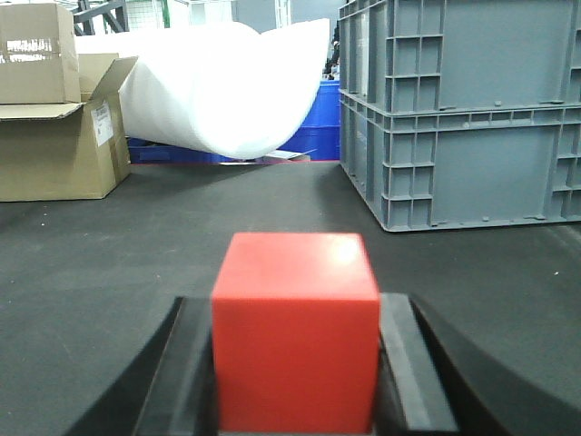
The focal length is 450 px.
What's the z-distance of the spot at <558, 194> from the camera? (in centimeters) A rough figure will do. 85 cm
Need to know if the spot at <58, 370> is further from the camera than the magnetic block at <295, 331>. yes
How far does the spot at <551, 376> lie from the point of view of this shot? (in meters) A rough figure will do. 0.49 m
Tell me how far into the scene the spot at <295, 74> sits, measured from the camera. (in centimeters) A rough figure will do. 136 cm
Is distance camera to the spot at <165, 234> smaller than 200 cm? yes
